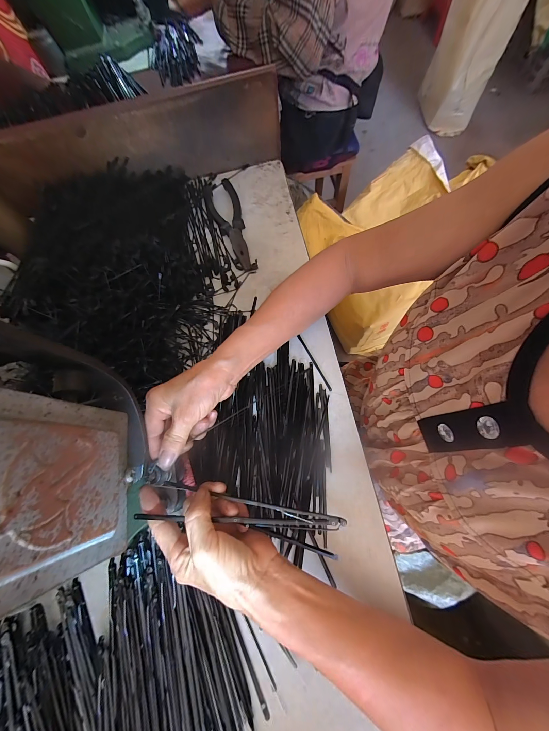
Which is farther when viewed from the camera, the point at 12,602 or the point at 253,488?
the point at 253,488

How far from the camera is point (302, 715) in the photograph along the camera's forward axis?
0.794 feet

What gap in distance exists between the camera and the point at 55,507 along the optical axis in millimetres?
123

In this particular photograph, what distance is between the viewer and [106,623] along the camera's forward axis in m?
0.279

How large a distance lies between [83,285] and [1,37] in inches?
25.85

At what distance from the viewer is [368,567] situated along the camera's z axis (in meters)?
0.270

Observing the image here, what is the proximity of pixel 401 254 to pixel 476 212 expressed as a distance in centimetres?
6.5

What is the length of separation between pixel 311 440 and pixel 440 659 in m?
0.196

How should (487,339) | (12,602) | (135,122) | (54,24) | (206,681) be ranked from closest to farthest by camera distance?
(12,602) → (487,339) → (206,681) → (135,122) → (54,24)

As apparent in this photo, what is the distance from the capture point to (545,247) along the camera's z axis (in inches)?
6.28

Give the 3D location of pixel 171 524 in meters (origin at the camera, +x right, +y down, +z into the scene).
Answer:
(-0.093, 0.145, 0.235)

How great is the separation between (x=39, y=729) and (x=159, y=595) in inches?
5.70

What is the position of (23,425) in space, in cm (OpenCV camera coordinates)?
(-11.3, 2.7, 11.7)

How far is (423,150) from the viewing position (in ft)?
2.498

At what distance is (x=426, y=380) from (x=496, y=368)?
6.3 cm

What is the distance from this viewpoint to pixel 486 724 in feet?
0.587

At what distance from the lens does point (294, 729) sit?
0.785 ft

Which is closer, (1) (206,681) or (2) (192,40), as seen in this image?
(1) (206,681)

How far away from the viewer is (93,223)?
38.3cm

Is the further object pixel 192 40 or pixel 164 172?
pixel 192 40

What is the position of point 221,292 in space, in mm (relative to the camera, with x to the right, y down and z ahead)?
(-81, -111, 394)

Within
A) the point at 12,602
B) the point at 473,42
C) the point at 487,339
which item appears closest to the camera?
the point at 12,602
